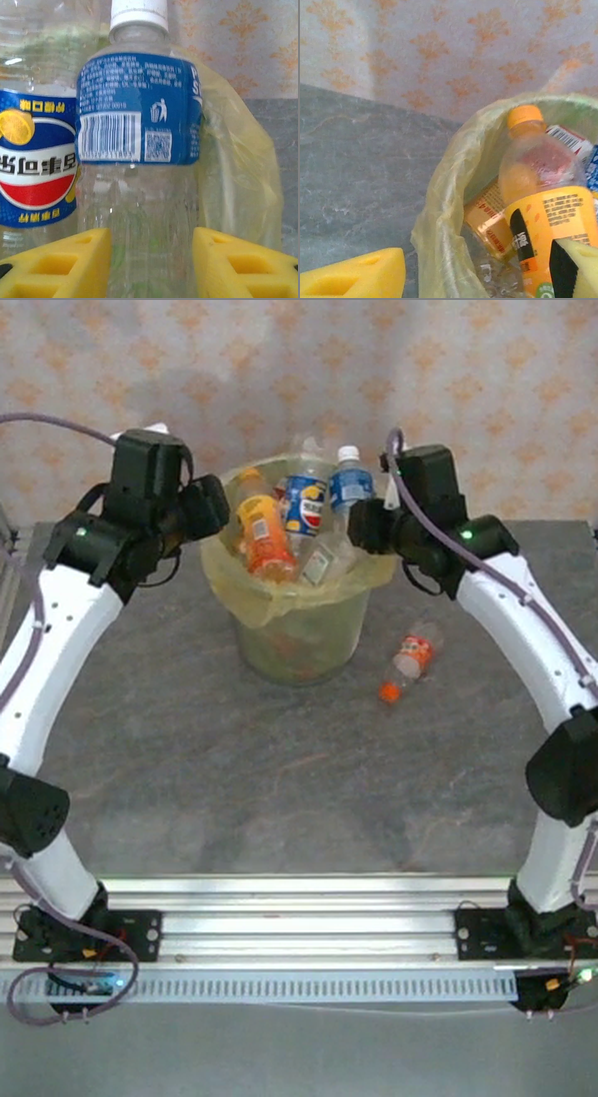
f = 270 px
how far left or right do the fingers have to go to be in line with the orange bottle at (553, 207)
4.8 centimeters to the right
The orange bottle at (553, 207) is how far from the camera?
17.0 centimeters
